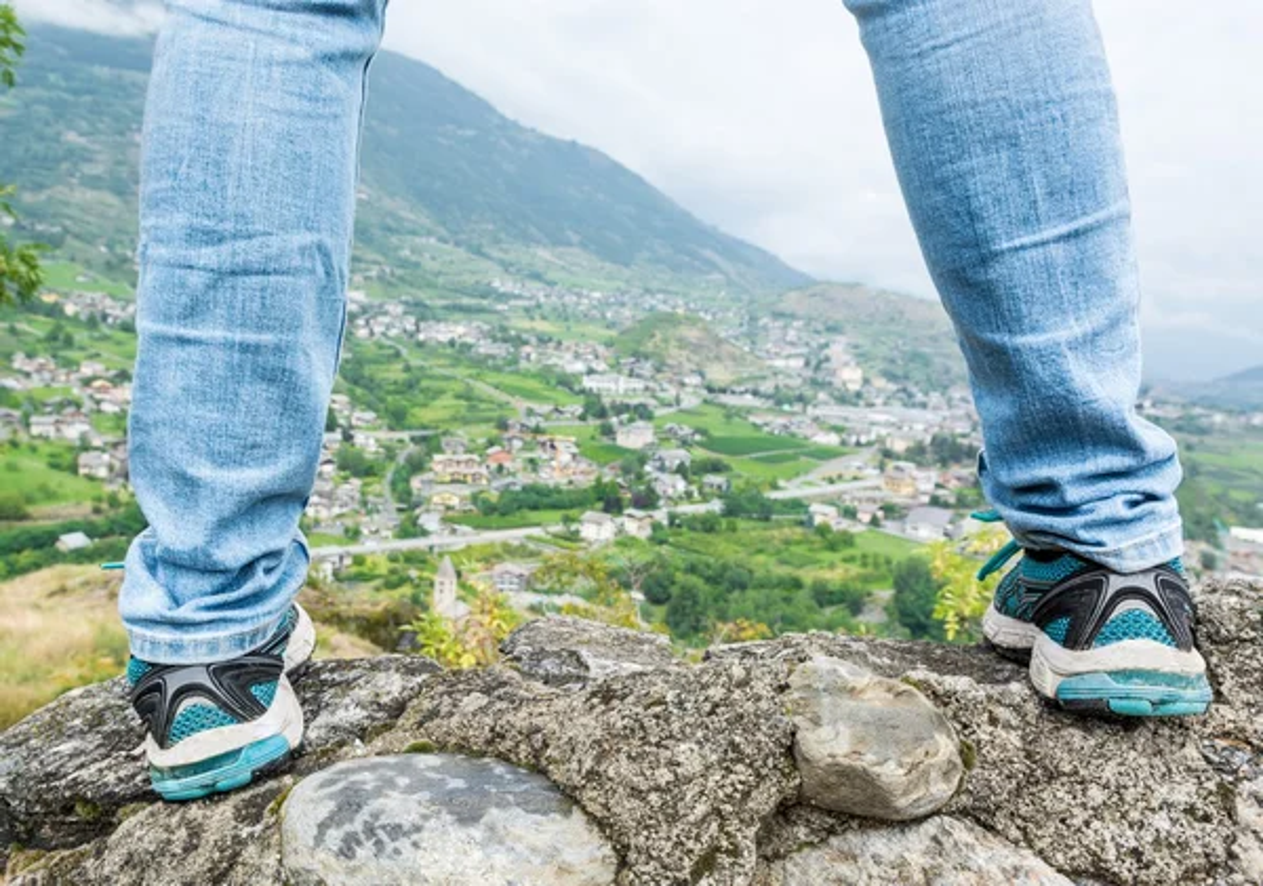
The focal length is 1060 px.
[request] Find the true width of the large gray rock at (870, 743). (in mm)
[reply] 105
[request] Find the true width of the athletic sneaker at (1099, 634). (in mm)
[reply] 81
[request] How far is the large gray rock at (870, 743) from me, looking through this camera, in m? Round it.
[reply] 0.56
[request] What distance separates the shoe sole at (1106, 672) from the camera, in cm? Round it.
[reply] 57
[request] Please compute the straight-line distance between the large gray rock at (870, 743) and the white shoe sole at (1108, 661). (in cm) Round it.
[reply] 14
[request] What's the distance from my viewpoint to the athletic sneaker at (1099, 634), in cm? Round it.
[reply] 57
